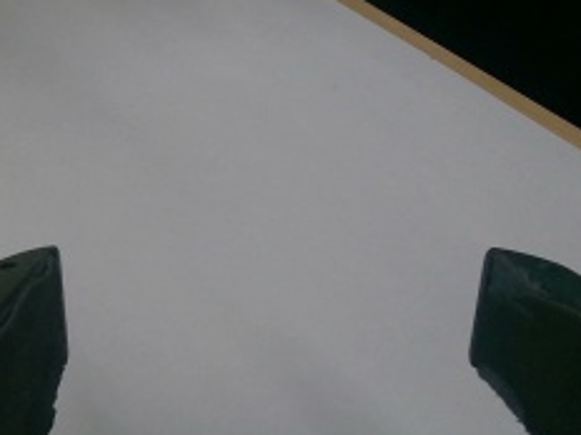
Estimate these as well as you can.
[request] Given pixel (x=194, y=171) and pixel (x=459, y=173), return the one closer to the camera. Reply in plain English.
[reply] Pixel (x=194, y=171).
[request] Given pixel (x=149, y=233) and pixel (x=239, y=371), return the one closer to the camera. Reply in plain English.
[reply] Pixel (x=239, y=371).
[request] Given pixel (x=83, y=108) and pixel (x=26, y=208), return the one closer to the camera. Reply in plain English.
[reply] Pixel (x=26, y=208).
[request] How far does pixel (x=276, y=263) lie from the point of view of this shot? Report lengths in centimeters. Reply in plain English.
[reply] 21.1cm from the camera.
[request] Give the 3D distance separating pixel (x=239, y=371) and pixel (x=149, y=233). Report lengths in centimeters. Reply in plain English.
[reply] Somewhere around 6.4cm.
